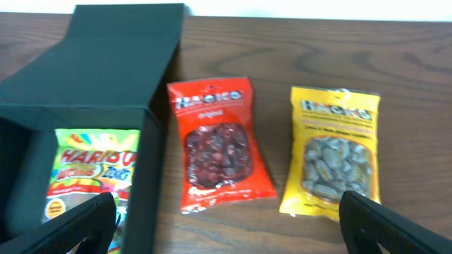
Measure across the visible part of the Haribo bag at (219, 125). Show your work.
Real size ≈ 16.4 cm
Endpoints: (214, 79), (228, 201)
Size in the image = sqrt((228 - 214)^2 + (201 - 79)^2) = 123 px
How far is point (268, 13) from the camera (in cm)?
39.6
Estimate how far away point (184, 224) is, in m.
0.28
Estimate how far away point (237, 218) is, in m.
0.28
